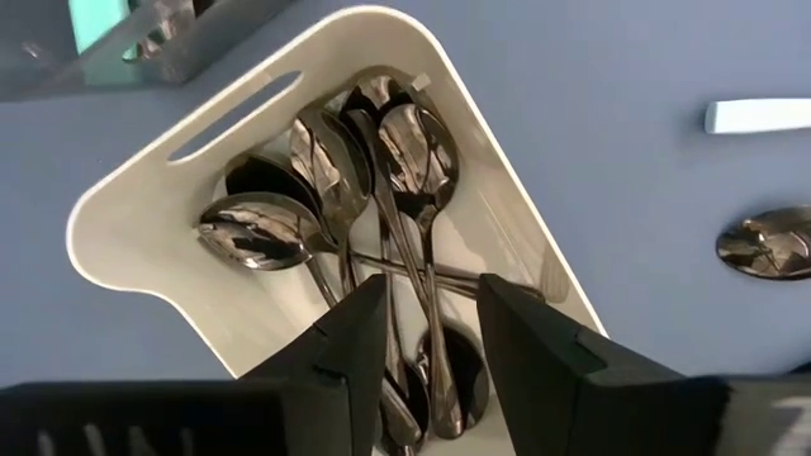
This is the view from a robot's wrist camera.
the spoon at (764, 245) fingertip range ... 7.6 inches
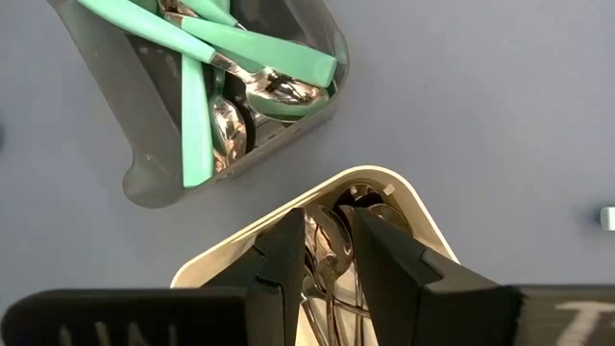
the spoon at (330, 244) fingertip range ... 3.4 inches
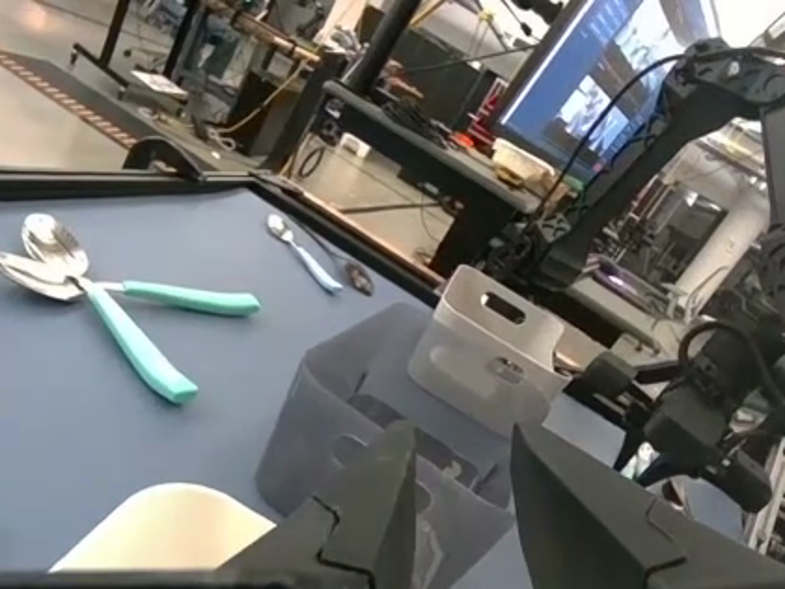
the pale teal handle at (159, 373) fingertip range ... 11.6 inches
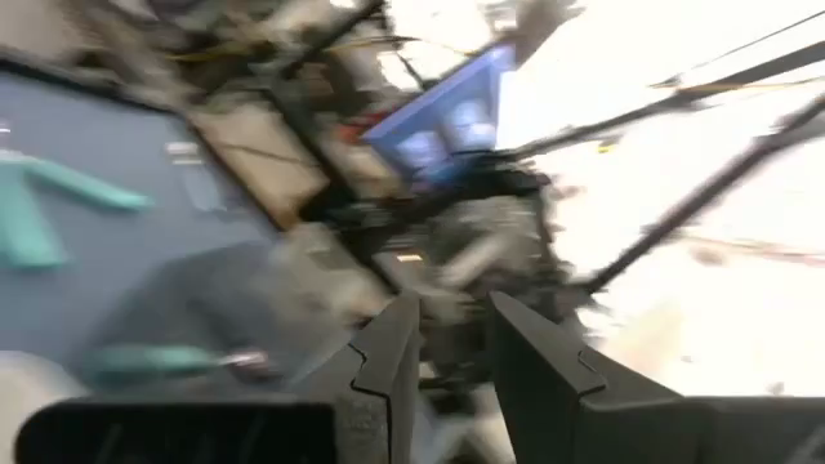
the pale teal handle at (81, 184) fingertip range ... 16.8 inches
